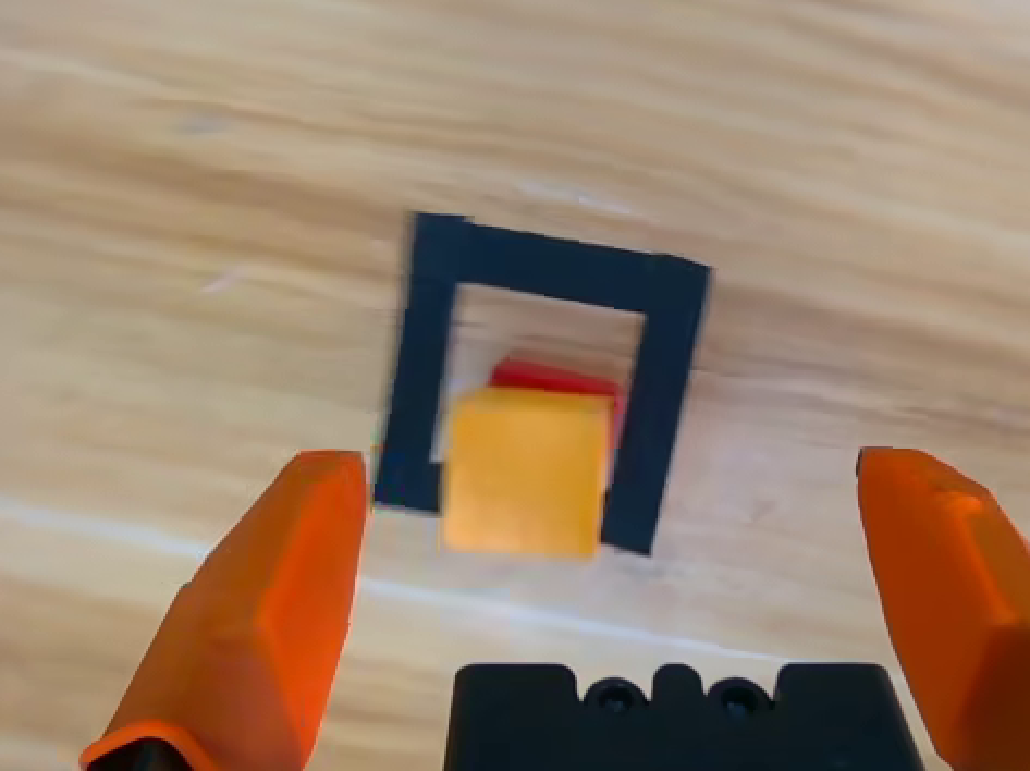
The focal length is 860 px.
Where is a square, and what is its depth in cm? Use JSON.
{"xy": [456, 251], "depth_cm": 28.8}
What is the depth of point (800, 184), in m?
0.28
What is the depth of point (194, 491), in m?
0.30
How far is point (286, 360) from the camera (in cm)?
29.7
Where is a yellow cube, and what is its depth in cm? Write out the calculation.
Position in the image: (528, 451)
Endpoints: (445, 466), (604, 479)
Apparent size = sqrt((604 - 445)^2 + (479 - 466)^2) = 160 px
True size ≈ 4.1 cm
Depth = focal length * true size / apparent size = 860 * 4.1 / 160 = 22.0 cm
